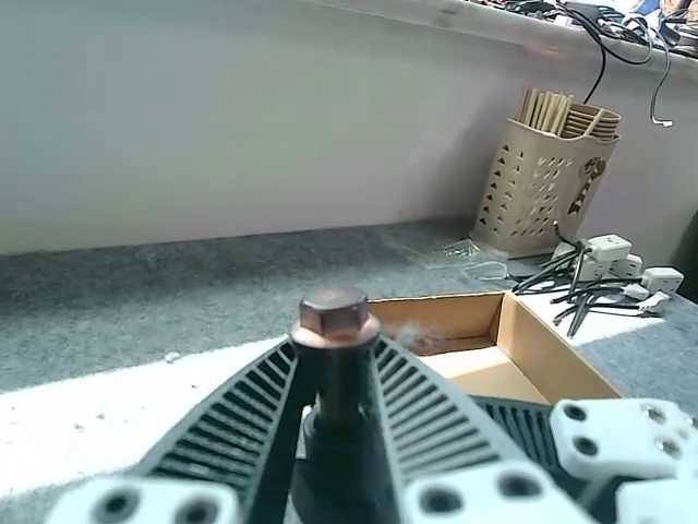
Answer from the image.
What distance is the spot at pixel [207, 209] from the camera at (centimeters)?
50.8cm
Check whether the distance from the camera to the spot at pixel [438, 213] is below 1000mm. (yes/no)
Yes
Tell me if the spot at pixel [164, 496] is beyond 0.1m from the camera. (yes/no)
No
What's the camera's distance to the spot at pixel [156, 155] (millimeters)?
456mm
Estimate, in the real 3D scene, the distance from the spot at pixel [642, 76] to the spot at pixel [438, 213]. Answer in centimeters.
36.9cm
